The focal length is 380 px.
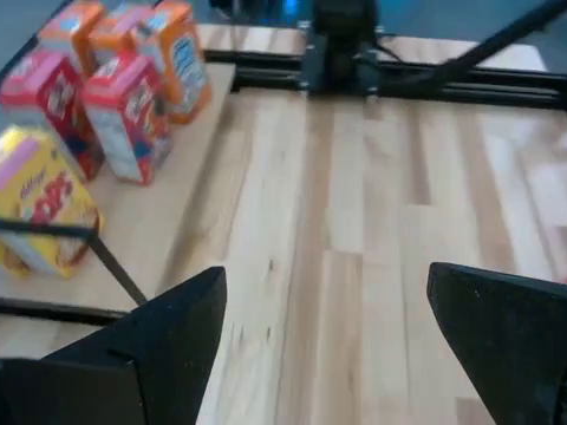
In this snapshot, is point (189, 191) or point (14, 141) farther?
point (189, 191)

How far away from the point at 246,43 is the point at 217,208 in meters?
0.378

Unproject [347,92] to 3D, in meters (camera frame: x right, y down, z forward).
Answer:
(0.104, -0.194, 0.620)

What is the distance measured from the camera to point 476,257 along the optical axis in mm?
453

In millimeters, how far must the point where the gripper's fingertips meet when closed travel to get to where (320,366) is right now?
293

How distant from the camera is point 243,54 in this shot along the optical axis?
658 mm

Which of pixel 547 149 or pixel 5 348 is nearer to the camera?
pixel 5 348

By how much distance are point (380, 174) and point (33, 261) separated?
0.419m

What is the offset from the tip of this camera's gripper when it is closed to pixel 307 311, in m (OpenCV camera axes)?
(0.014, 0.086, 0.299)

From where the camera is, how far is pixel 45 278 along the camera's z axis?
375mm

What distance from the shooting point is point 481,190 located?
1.696 feet

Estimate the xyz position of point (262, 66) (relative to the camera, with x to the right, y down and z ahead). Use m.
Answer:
(-0.035, -0.249, 0.655)

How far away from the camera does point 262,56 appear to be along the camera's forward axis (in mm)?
656

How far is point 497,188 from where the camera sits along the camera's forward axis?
0.518 meters

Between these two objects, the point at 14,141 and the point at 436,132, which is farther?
the point at 436,132

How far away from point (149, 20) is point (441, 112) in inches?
17.61

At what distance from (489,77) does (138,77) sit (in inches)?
21.84

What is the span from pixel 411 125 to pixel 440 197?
14.2 centimetres

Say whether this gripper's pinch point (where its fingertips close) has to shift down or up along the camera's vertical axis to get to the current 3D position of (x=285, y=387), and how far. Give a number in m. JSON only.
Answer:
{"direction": "down", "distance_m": 0.145}

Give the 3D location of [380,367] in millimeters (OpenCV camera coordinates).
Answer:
(95, 152, 370)

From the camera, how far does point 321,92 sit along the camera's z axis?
622mm

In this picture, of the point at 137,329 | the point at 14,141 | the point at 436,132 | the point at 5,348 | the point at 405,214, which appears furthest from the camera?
the point at 436,132

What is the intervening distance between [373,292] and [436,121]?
0.323 m

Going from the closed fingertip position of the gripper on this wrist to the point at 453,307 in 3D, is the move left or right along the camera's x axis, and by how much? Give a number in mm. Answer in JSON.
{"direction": "right", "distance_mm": 29}

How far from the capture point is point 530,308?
0.228ft

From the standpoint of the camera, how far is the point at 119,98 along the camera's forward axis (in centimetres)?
35.0

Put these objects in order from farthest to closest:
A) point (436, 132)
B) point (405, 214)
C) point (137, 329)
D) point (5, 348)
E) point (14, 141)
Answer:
point (436, 132)
point (405, 214)
point (5, 348)
point (14, 141)
point (137, 329)
